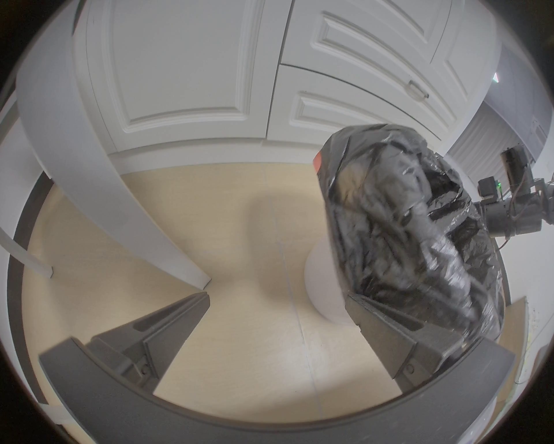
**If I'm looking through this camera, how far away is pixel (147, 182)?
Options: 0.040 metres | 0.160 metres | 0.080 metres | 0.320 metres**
0.320 metres

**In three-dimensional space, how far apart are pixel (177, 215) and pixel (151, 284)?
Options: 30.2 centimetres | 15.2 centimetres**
15.2 centimetres

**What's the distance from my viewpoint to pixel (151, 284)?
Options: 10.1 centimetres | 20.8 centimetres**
20.8 centimetres

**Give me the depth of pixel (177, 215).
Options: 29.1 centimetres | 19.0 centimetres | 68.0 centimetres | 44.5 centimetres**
29.1 centimetres

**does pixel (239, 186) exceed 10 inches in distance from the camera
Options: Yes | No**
Yes

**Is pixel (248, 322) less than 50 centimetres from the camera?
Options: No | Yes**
Yes

